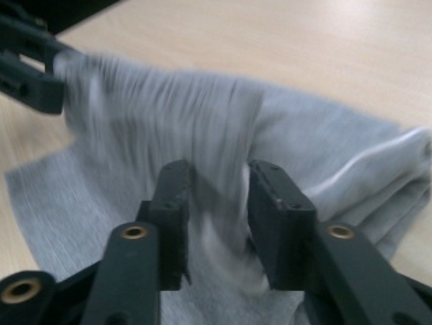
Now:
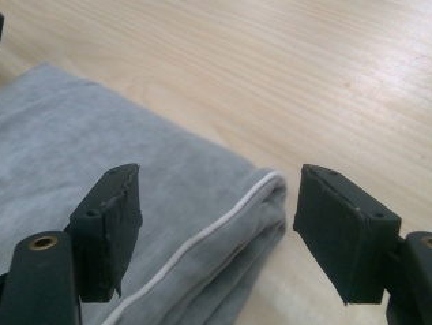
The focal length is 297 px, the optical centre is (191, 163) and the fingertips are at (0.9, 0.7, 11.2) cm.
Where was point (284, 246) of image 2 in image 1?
[427, 214]
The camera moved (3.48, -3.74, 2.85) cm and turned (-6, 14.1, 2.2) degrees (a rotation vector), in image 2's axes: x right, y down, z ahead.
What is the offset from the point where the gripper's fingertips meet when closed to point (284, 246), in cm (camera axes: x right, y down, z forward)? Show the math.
Match in image 1: (427, 214)
Lens distortion: small
Without the rotation = (427, 214) rotated by (6, -14.1, -2.2) degrees = (325, 171)
Shift in y = 171 - 246 = -75 px
Pixels from centre = 171 - 163 = 8 px
Depth = (focal length * move down - pixels from centre * move ahead) / shift = (297 * (-3.74) - 8 * 2.85) / (-75) = (-1110.78 - 22.8) / (-75) = -1133.58 / (-75) = 15.1 cm
Right of the camera = (x - centre x) * depth / focal length = (284 - 191) * 15.1 / 297 = 4.7 cm
Down from the camera = (y - centre y) * depth / focal length = (246 - 163) * 15.1 / 297 = 4.2 cm
Offset = (right, down, depth) - fingertips = (4.7, 4.2, 15.1) - (0.9, 0.7, 11.2) = (3.8, 3.5, 3.9) cm
Would closing now pinch that exact spot? no
